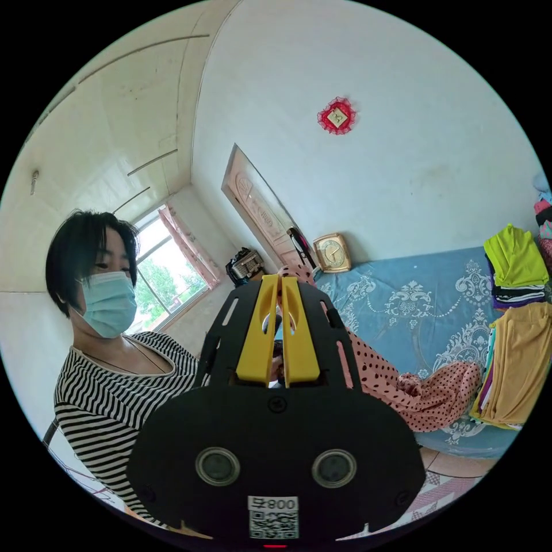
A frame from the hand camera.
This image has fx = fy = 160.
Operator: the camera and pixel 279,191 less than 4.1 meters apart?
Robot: yes
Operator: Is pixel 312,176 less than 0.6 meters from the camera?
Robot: no
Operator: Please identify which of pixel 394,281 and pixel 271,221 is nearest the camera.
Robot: pixel 394,281
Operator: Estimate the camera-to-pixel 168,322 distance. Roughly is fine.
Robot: ~3.3 meters
